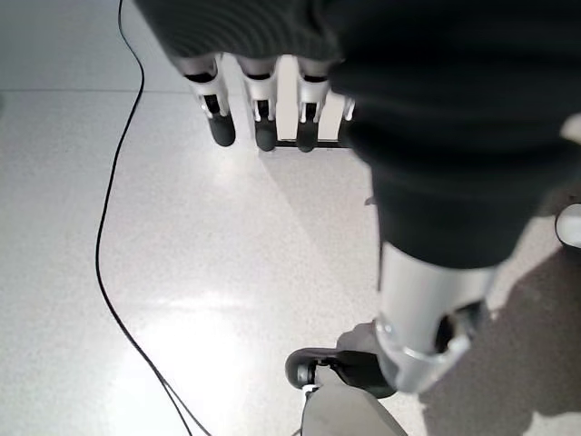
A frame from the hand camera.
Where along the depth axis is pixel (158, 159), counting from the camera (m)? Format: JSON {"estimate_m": 0.611}
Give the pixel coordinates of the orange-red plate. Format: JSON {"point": null}
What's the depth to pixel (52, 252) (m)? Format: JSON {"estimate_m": 0.556}
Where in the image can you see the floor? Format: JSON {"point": [182, 272]}
